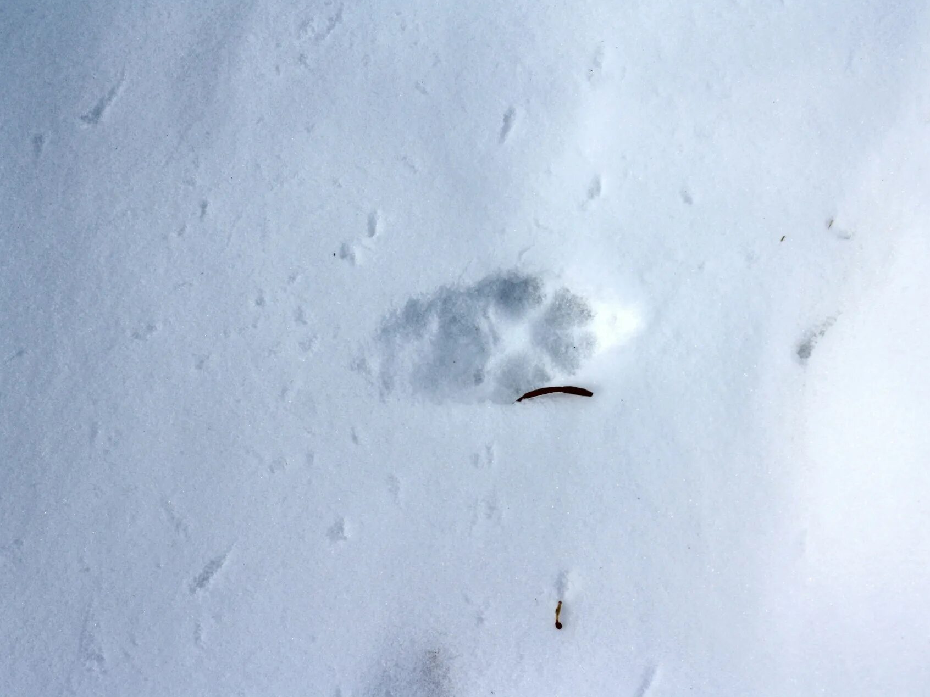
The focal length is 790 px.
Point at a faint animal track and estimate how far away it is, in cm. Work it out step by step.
Location: (482, 340)
Endpoints: (366, 360), (590, 323)
Size in the image = √((590 - 366)² + (360 - 323)²) = 227 px
Physical size ≈ 9.4 cm
Depth = focal length × physical size / size in the image = 790 × 9.4 / 227 = 32.7 cm
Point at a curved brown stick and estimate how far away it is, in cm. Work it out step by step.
Location: (554, 390)
Endpoints: (515, 400), (590, 391)
Size in the image = √((590 - 515)² + (400 - 391)²) = 76 px
Physical size ≈ 3.1 cm
Depth = focal length × physical size / size in the image = 790 × 3.1 / 76 = 32.2 cm
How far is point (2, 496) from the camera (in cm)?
32.9
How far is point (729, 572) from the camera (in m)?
0.316
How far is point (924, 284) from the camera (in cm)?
32.2
